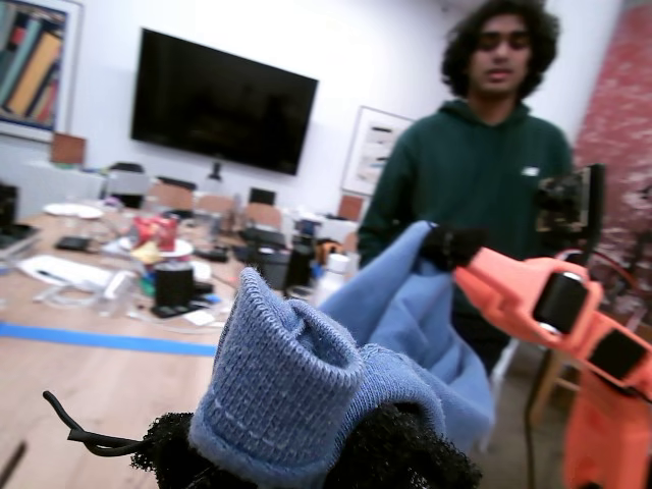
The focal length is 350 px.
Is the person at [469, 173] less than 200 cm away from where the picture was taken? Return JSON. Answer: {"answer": true}
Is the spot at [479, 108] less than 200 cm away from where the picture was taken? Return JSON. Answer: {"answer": true}
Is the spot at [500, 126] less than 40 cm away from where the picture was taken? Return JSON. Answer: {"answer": false}
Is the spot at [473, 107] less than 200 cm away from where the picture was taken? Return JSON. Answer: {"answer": true}
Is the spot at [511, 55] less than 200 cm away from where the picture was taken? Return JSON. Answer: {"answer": true}
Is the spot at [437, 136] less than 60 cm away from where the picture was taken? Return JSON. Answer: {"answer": false}
